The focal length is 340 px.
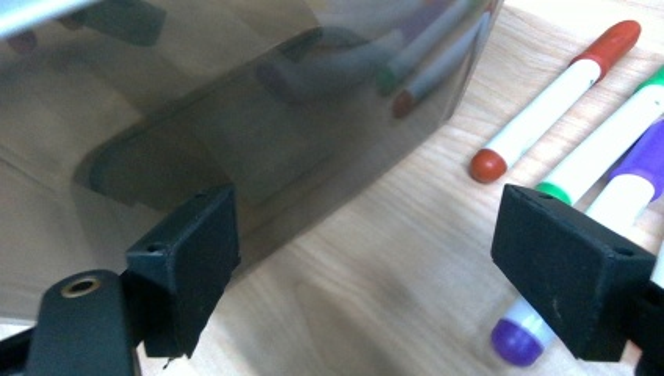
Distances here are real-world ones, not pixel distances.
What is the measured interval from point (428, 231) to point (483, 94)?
0.296ft

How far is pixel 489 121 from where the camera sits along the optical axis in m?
0.18

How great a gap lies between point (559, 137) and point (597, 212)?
0.162 feet

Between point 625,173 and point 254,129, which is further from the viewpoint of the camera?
point 625,173

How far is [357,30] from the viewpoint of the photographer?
0.266 ft

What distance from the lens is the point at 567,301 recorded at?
0.07 meters

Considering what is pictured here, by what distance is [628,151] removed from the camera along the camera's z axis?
0.15m

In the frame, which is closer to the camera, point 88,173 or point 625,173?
point 88,173

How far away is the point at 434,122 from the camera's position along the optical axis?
0.17 m

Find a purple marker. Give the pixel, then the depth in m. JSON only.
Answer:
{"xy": [617, 195], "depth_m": 0.134}

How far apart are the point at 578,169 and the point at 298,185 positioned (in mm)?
116

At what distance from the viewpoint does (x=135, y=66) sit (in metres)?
0.07

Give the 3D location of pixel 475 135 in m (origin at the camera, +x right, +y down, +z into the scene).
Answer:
(0.073, -0.026, 0.172)

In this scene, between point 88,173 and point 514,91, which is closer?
point 88,173

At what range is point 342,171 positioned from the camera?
14.0 centimetres

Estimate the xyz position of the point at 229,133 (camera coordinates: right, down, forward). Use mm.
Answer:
(-27, -14, 89)

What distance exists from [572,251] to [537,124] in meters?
0.11

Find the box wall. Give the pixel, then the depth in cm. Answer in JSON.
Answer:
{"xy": [235, 101], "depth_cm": 8.6}

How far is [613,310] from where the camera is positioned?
2.47 inches
